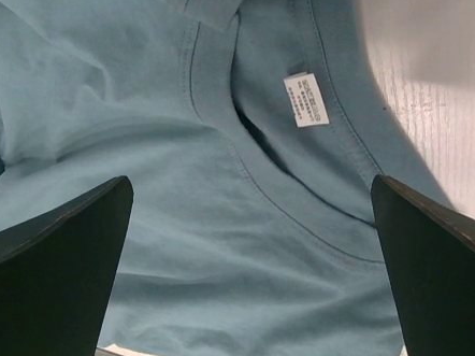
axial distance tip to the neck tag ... 0.06 metres
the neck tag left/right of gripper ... right
